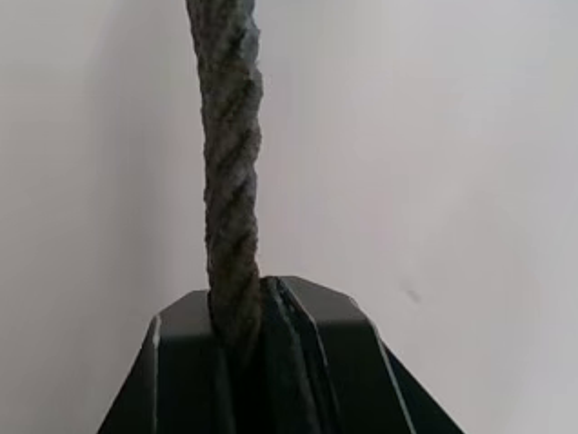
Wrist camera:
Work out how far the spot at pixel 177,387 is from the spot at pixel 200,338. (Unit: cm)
0.7
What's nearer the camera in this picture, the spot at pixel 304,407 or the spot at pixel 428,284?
spot at pixel 304,407
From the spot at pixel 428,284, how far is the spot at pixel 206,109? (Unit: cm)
9.5
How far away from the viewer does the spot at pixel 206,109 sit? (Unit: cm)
7.4
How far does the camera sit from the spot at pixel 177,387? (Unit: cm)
6.6
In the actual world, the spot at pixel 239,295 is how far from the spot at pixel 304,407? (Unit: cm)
1.5
